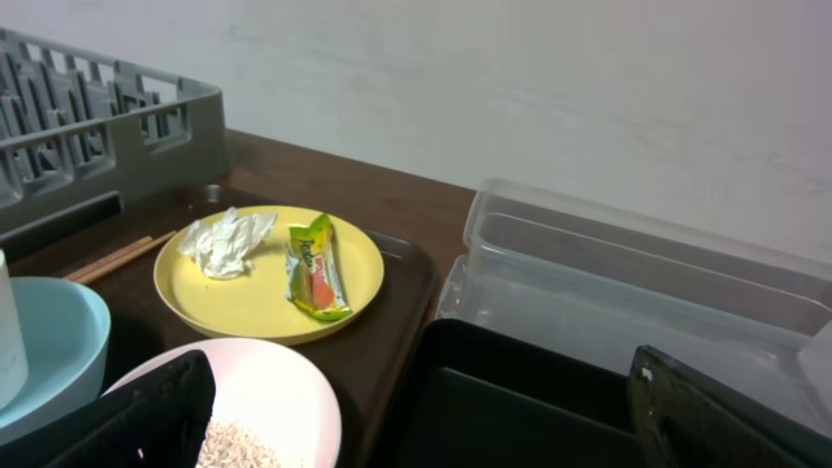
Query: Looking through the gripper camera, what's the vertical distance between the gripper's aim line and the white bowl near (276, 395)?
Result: In the gripper's frame, the white bowl near (276, 395) sits relative to its pointing line, up or down, at 115 millimeters down.
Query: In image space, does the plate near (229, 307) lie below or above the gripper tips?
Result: The plate near (229, 307) appears above the gripper tips in the shot.
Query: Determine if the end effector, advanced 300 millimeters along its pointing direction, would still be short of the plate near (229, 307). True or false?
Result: False
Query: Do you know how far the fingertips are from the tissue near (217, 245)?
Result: The Euclidean distance from the gripper fingertips to the tissue near (217, 245) is 314 millimeters.
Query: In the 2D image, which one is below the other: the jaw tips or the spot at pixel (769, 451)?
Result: The spot at pixel (769, 451) appears below the jaw tips in the 2D image.
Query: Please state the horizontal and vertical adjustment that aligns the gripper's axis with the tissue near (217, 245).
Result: The in-plane displacement from the gripper axis to the tissue near (217, 245) amounts to 168 millimeters to the left and 88 millimeters down.
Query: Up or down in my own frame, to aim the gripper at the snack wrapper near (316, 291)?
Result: In the gripper's own frame, the vertical direction toward the snack wrapper near (316, 291) is down.
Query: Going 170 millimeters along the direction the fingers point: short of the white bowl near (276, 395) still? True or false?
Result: False
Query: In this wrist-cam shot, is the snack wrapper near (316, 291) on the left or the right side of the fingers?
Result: To reach the snack wrapper near (316, 291), the hand has to go left.
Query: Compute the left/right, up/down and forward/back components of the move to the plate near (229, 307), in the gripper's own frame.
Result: In the gripper's own frame, the offset from the fingertips to the plate near (229, 307) is 143 millimeters to the left, 117 millimeters down and 200 millimeters forward.
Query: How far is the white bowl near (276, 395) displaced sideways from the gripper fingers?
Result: The off-center distance of the white bowl near (276, 395) from the gripper centerline is 79 millimeters to the left.
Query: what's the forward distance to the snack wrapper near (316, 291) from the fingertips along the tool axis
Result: Along where the gripper points, the separation between its tips and the snack wrapper near (316, 291) is 227 millimeters.
